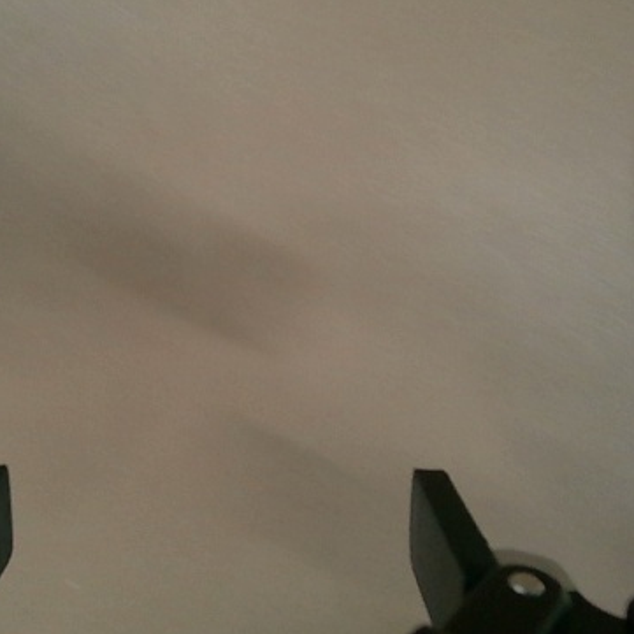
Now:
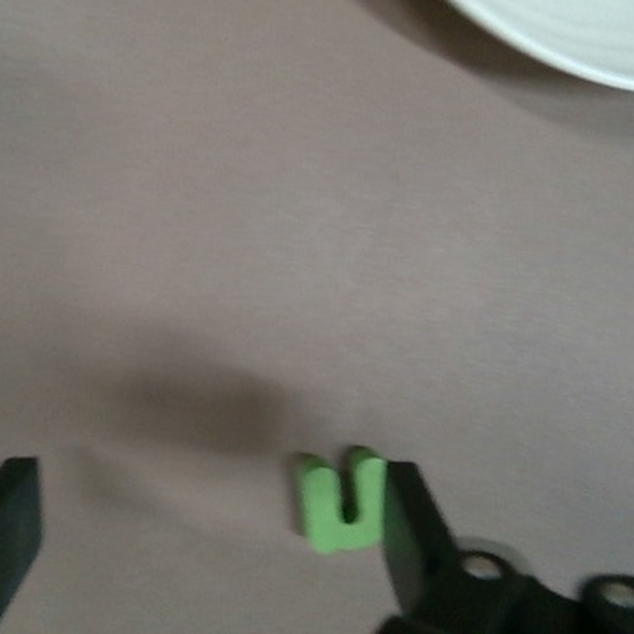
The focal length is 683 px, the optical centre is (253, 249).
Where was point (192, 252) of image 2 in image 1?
[594, 555]
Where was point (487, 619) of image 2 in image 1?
on the gripper
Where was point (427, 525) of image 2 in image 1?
on the gripper
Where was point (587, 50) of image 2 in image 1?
out of view
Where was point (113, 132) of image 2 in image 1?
[549, 481]
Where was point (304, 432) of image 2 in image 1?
out of view
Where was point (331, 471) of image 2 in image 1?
out of view
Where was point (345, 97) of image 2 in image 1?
out of view
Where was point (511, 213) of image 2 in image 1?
out of view
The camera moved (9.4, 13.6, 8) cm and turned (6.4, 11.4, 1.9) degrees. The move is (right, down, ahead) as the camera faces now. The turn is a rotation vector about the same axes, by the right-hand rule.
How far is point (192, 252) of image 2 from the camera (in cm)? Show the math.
In image 1: (594, 555)
Lens distortion: small
Corrected for the turn = (594, 555) rotated by (-6.4, -11.4, -1.9) degrees = (462, 614)
Shift in y = 614 − 252 = 362 px
Pixels from centre = 614 − 249 = 365 px
Depth = (focal length × move down − pixels from centre × move ahead) ÷ shift = (683 × 13.6 − 365 × 8) ÷ 362 = (9288.8 − 2920) ÷ 362 = 6368.8 ÷ 362 = 17.6 cm
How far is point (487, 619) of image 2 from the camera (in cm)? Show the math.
In image 1: it moves with the camera, so can't triangulate
Depth by eye ≈ 9.5 cm
